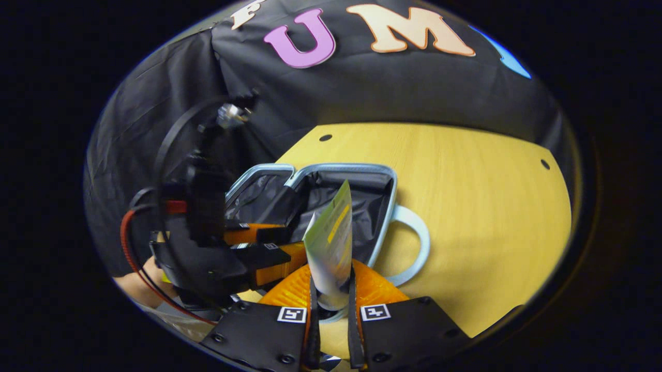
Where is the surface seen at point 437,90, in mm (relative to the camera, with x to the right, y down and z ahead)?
(359, -381, 365)

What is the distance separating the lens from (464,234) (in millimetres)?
228

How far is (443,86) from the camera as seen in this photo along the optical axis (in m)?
0.34

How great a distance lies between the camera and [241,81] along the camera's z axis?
22.07 inches

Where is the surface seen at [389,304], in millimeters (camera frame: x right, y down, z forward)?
(32, 71, 66)

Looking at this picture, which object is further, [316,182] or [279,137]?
[279,137]

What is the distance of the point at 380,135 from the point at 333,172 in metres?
0.29

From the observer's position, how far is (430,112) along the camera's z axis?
0.45 m

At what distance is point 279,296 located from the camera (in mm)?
81

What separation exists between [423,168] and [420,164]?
0.064 ft

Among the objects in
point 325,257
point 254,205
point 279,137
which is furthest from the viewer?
point 279,137

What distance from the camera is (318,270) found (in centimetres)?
8.5

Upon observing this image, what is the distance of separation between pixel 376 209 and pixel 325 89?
0.55m

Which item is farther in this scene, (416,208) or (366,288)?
(416,208)

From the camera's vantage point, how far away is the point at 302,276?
111 millimetres

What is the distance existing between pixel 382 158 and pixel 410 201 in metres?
0.19

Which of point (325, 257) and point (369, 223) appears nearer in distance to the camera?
point (325, 257)

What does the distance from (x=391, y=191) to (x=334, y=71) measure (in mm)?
532

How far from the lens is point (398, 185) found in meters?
0.37

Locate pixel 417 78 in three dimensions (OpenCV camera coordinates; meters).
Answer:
(0.284, -0.419, 0.365)

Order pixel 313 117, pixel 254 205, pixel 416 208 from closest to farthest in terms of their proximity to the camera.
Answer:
1. pixel 416 208
2. pixel 254 205
3. pixel 313 117

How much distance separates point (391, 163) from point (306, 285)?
41.8cm

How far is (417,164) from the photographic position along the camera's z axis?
39.9 cm
